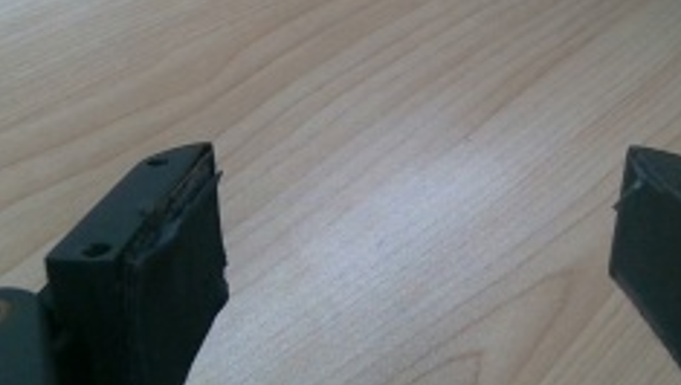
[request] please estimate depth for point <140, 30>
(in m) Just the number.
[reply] 0.221
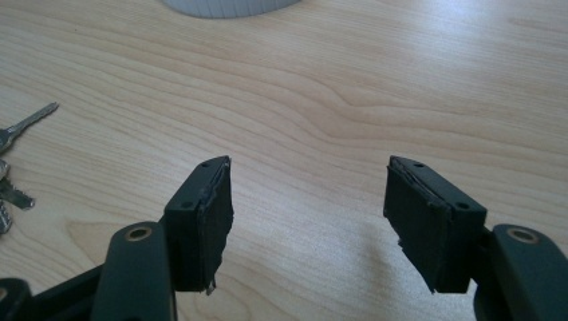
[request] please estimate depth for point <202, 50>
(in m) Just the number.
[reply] 0.205
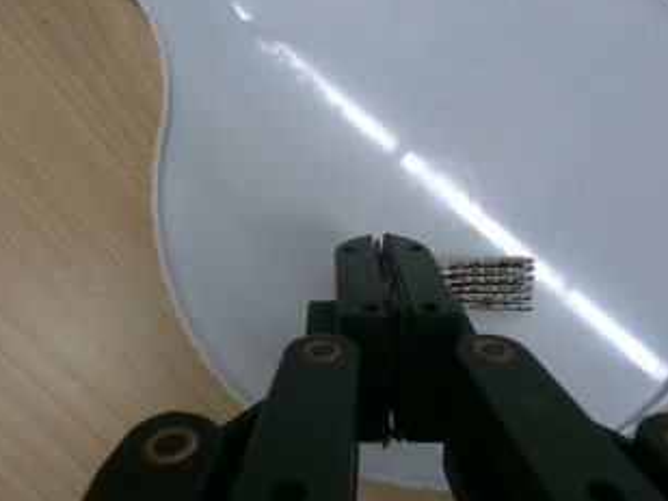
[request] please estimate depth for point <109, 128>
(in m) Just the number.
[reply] 0.152
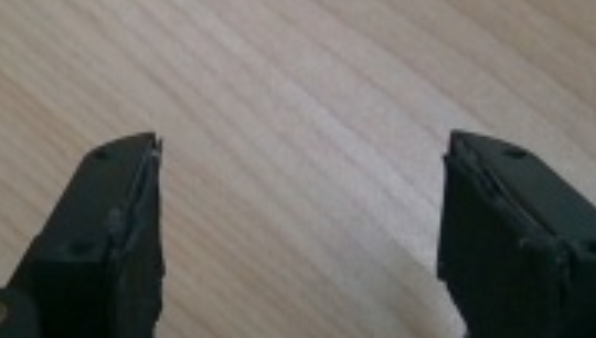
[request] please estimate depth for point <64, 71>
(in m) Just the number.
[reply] 0.155
